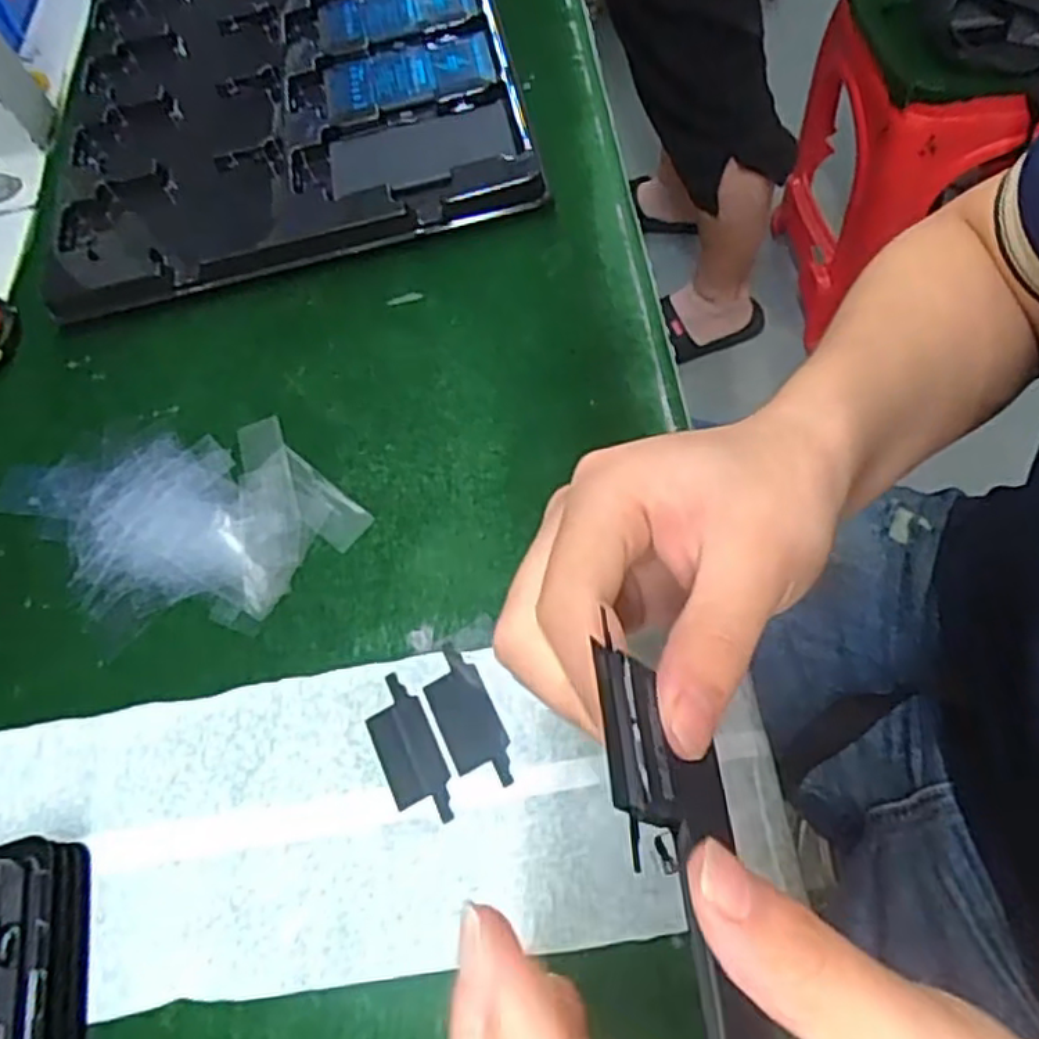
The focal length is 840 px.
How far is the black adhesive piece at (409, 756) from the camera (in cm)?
27.2
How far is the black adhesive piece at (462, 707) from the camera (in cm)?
27.5
